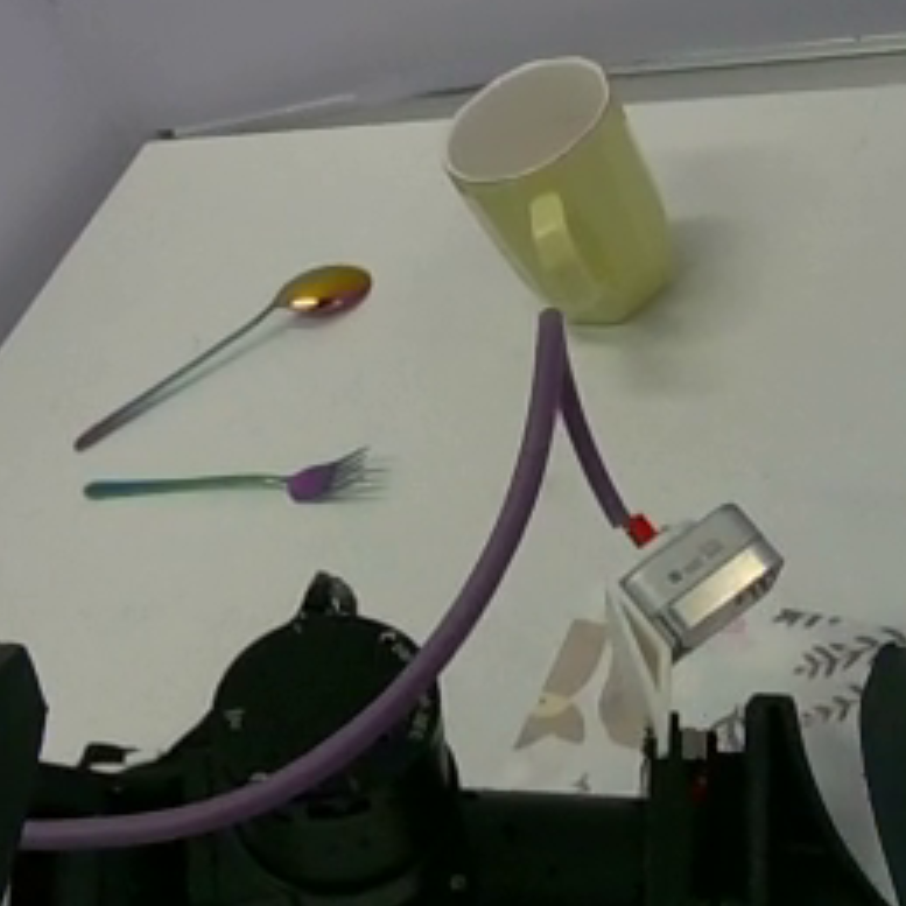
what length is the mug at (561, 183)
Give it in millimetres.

128 millimetres

